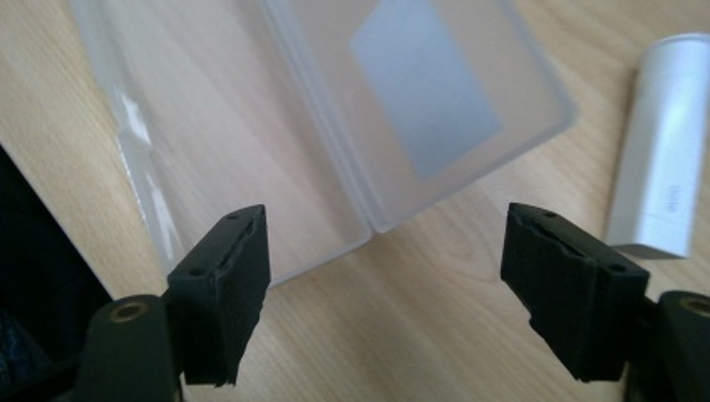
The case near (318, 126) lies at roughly 15.6 centimeters from the camera.
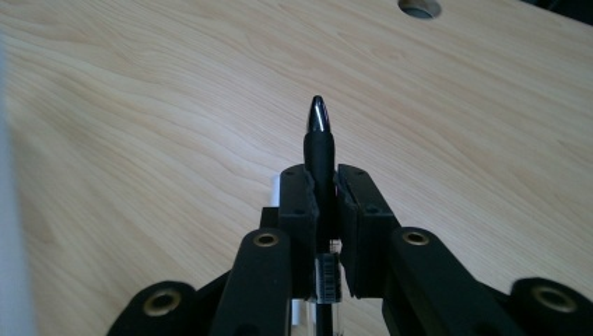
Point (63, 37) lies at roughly 28.9 centimeters from the camera.
